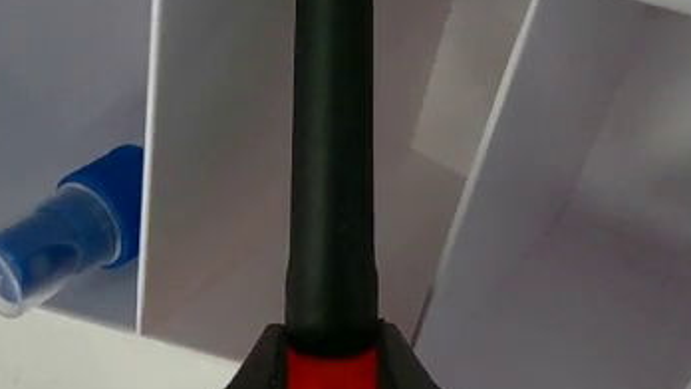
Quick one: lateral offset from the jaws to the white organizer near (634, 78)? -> 0.075 meters to the right to line up with the white organizer near (634, 78).
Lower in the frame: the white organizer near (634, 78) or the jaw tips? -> The jaw tips are lower in the frame.
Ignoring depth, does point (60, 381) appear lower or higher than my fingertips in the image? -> Point (60, 381) is lower in the image.
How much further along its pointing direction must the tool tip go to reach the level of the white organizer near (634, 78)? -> Around 0.073 meters forward.
